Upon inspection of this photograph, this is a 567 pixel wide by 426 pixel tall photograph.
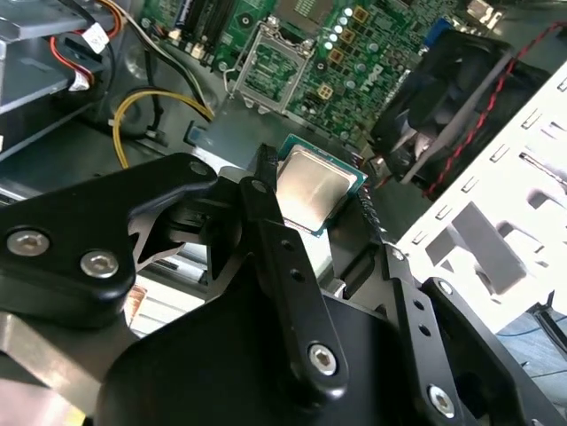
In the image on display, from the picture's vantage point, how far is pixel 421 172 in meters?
0.216

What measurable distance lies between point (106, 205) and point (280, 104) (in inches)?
10.09

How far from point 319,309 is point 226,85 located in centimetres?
29.9

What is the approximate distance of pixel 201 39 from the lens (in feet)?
0.973

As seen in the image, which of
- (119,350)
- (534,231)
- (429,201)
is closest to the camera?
(119,350)

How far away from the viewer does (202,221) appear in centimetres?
10.6

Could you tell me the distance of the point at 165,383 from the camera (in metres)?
0.054

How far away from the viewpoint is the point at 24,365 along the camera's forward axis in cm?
6.2

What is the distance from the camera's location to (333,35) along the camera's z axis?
0.963 ft

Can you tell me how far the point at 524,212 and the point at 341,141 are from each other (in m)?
0.240

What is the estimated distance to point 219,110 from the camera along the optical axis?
0.889 feet

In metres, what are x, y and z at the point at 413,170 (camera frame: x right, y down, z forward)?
(0.079, -0.024, 0.211)

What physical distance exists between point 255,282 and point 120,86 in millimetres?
325

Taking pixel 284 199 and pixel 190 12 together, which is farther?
pixel 190 12

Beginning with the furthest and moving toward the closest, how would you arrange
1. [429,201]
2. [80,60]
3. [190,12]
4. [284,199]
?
[80,60] → [190,12] → [429,201] → [284,199]

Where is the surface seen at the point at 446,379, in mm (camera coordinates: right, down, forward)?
(35, 36, 74)

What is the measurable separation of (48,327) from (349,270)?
9.7 centimetres

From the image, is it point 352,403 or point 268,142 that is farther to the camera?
point 268,142

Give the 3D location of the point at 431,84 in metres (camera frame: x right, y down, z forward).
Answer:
(0.102, -0.087, 0.239)

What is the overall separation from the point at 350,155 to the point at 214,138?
16.8 cm

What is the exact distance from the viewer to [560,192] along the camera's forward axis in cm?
39.1

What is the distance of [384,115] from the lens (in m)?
0.284

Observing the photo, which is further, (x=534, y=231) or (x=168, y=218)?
(x=534, y=231)
